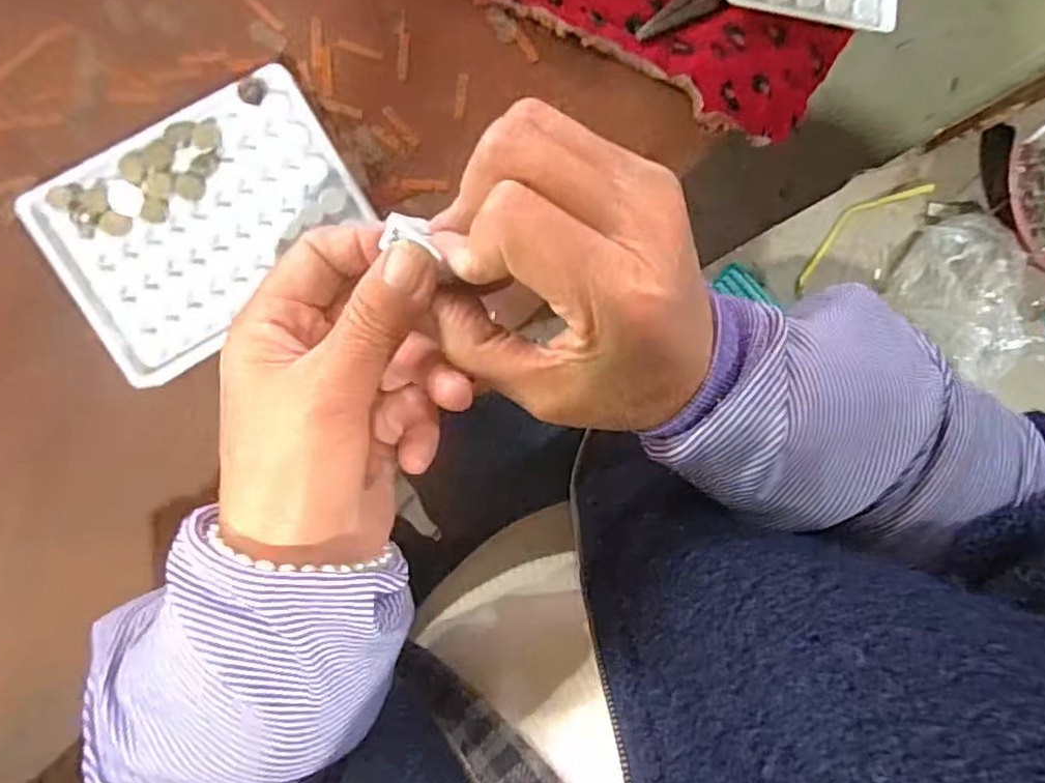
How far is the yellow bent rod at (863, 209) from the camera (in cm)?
112.2
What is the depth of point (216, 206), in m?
0.297
